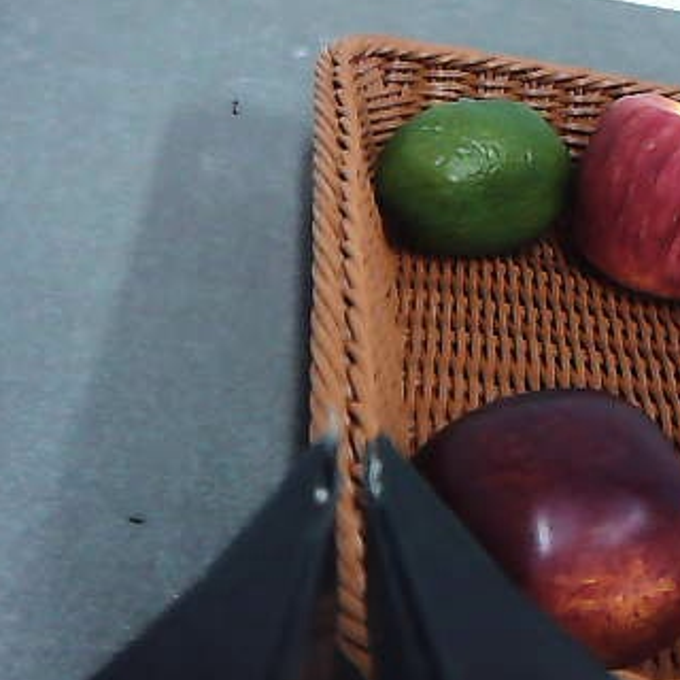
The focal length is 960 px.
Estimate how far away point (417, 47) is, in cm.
40.4
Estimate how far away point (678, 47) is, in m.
0.675
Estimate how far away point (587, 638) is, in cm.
19.1
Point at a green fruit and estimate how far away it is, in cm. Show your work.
Position in the image: (472, 173)
Edge pixels: (472, 100), (472, 253)
Size in the image = 253 − 100 = 153 px
Real size ≈ 5.5 cm
Depth = focal length × real size / size in the image = 960 × 5.5 / 153 = 34.5 cm
